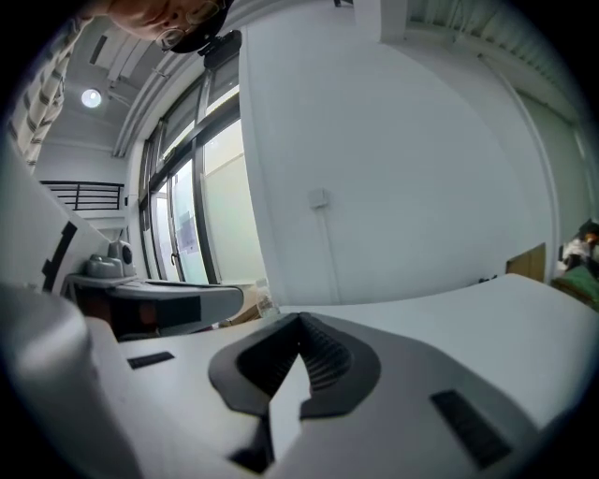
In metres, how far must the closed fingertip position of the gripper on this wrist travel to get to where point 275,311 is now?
0.337

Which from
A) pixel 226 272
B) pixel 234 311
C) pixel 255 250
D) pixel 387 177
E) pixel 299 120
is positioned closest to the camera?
pixel 234 311

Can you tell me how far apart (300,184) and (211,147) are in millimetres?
1440

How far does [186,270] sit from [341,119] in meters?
2.211

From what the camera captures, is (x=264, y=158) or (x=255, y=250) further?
(x=255, y=250)

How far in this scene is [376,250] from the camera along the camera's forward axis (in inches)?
23.25

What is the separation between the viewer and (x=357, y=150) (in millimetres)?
572

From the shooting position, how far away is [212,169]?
1290 mm

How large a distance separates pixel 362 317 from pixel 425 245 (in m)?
0.429

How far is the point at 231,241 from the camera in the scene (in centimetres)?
126.0

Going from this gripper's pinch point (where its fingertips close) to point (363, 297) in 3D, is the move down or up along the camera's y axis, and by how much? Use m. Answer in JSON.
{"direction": "down", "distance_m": 0.222}

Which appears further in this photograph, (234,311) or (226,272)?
(226,272)

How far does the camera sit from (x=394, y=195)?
544mm

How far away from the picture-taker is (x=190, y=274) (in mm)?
1528

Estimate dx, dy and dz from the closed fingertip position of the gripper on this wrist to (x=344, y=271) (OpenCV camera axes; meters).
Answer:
(0.216, 0.097, 0.538)

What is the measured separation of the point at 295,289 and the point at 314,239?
0.954 feet

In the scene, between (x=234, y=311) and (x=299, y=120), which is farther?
(x=299, y=120)

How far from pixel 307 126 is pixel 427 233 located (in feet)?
2.583

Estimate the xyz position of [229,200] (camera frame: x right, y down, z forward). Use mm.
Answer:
(-670, -375, 1230)

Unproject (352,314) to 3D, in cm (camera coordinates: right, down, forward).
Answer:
(19.5, 28.2, 48.0)

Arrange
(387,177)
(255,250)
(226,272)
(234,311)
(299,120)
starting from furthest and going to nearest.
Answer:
(226,272), (255,250), (299,120), (387,177), (234,311)

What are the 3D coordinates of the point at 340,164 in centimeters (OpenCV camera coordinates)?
(18.5, -35.7, 60.4)

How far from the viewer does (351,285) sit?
639 millimetres

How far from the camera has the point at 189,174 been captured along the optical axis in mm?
1395

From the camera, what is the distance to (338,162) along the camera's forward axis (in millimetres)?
606

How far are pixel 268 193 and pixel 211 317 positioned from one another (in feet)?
2.363

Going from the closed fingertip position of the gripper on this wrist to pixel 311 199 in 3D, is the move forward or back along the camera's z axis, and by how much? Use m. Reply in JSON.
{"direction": "forward", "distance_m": 0.552}
